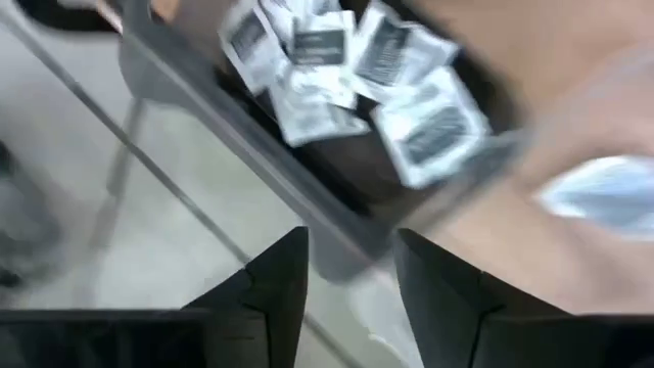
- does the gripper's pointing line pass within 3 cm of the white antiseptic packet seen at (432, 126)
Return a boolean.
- False
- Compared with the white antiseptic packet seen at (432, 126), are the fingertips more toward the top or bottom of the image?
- Bottom
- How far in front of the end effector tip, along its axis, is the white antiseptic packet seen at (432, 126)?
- About 10.7 cm
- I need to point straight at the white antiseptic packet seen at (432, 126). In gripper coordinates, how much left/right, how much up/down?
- 5.3 cm to the right, 2.1 cm up
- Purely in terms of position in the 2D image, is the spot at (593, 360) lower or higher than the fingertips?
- Lower
